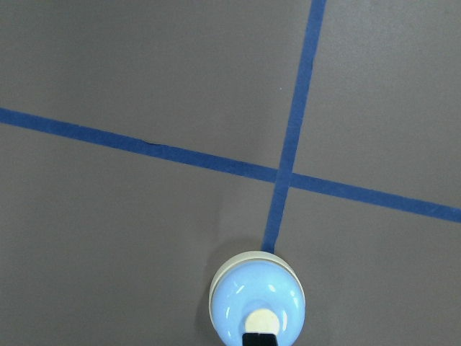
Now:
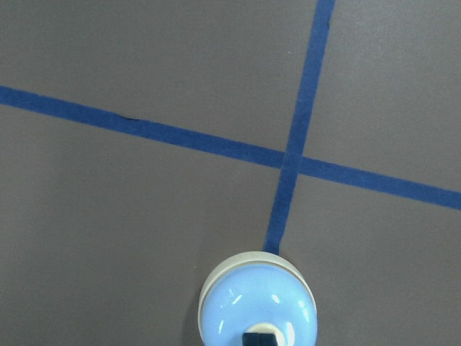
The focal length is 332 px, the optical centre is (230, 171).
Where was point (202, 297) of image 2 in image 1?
[212, 288]
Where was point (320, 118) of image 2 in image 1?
[306, 141]
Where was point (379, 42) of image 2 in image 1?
[353, 79]
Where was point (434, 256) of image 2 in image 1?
[403, 254]
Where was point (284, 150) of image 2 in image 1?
[278, 167]
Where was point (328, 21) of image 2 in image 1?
[311, 63]
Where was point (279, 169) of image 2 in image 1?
[274, 183]
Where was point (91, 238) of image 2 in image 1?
[120, 242]
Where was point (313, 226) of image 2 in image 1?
[302, 230]
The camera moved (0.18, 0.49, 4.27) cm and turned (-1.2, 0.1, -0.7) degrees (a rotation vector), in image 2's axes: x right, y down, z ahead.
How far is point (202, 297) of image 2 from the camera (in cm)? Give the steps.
Same point in image 1: (212, 288)
Lens distortion: small
Without the rotation = (212, 288) rotated by (1.2, -0.1, 0.7) degrees = (210, 280)
Disparity in y = 280 − 297 = -17 px
Pixels from centre = 280 − 171 = 109 px
Depth = (focal length × move down − pixels from centre × move ahead) / disparity = (332 × 0.49 − 109 × 4.27) / (-17) = (162.68 − 465.43) / (-17) = -302.75 / (-17) = 17.8 cm
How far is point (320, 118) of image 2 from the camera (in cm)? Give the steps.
Same point in image 1: (306, 141)
Lens distortion: small
Without the rotation = (306, 141) rotated by (1.2, -0.1, 0.7) degrees = (306, 135)
Disparity in y = 135 − 118 = 17 px
Pixels from centre = 135 − 171 = -36 px
Depth = (focal length × move down − pixels from centre × move ahead) / disparity = (332 × 0.49 − (-36) × 4.27) / 17 = (162.68 − (-153.72)) / 17 = 316.4 / 17 = 18.6 cm
